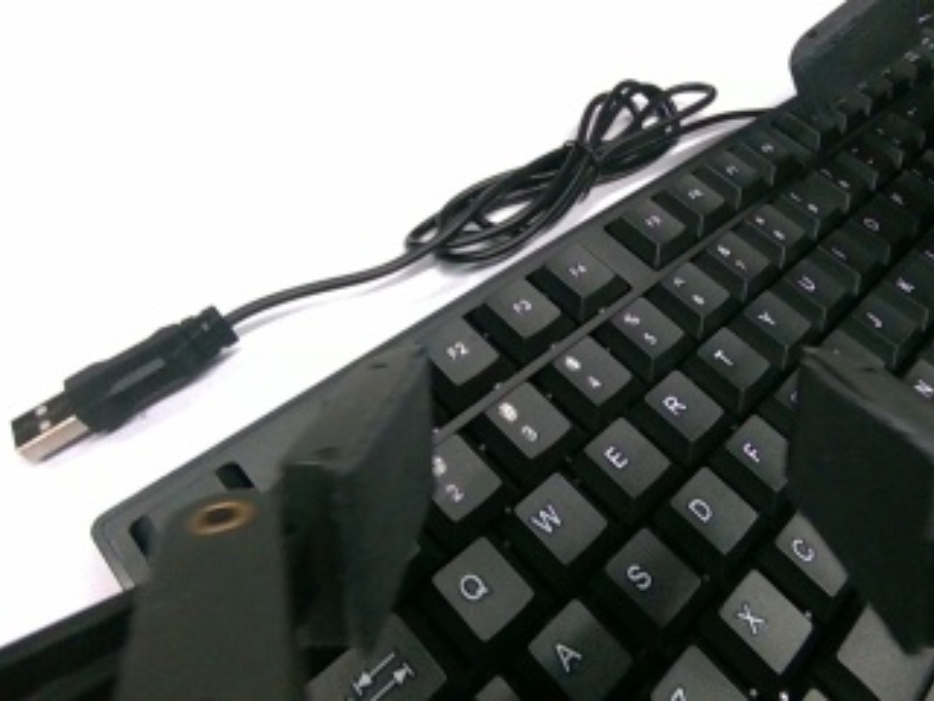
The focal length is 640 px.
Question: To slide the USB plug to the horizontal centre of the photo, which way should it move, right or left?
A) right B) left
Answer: A

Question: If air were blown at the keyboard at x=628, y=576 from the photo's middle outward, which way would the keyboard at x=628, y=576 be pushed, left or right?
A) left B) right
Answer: B

